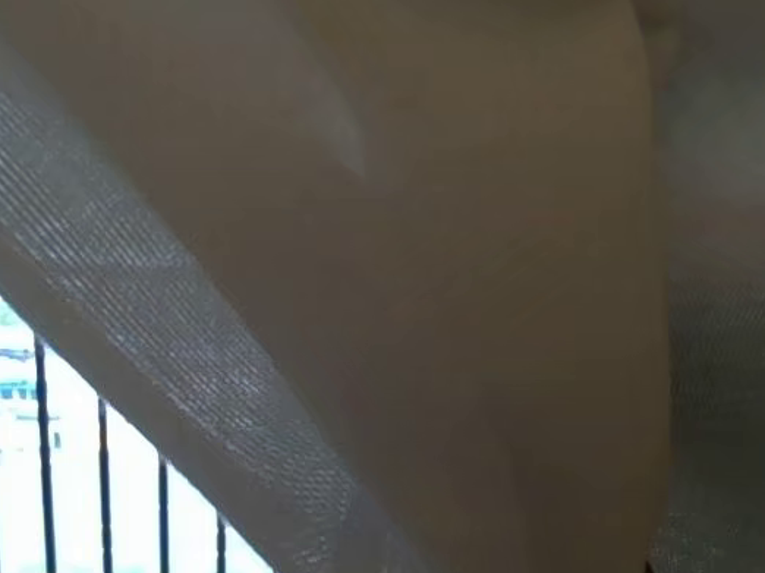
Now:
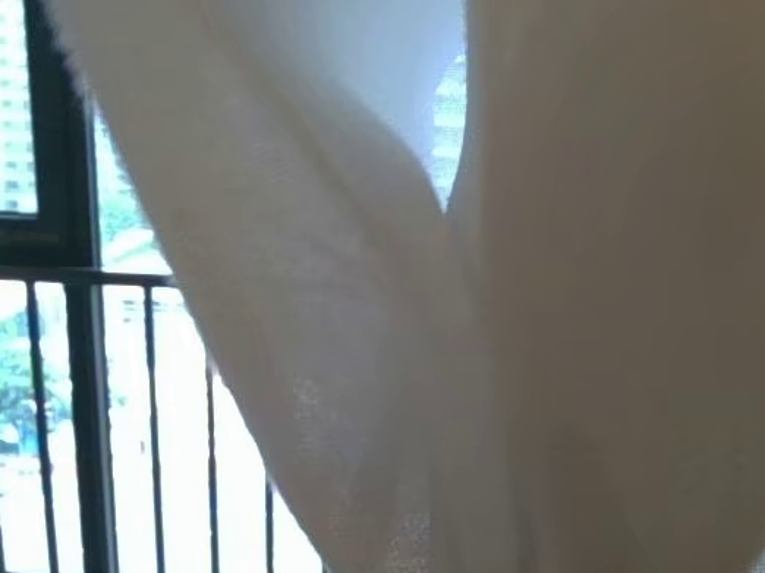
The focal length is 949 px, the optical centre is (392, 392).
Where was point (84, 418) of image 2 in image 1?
out of view
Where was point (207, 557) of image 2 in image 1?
[42, 551]
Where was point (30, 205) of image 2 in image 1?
out of view
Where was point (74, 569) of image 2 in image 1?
out of view
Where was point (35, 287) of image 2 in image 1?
out of view
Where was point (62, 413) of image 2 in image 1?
out of view
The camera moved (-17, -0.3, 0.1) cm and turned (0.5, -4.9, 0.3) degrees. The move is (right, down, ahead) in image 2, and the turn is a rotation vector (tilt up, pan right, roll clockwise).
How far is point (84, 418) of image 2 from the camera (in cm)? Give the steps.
Match in image 1: out of view, so can't triangulate
Depth ≈ 207.2 cm
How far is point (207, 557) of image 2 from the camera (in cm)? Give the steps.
Match in image 1: (42, 551)
Lens distortion: small
Without the rotation = (42, 551) rotated by (-0.5, 4.9, -0.3) degrees = (132, 557)
Shift in x = 132 - 207 = -75 px
Pixels from centre = 132 - 392 = -260 px
Depth = (focal length * move right - pixels from centre * move ahead) / shift = (949 * (-17) - (-260) * 0.1) / (-75) = (-16133 - (-26)) / (-75) = -16107 / (-75) = 214.8 cm
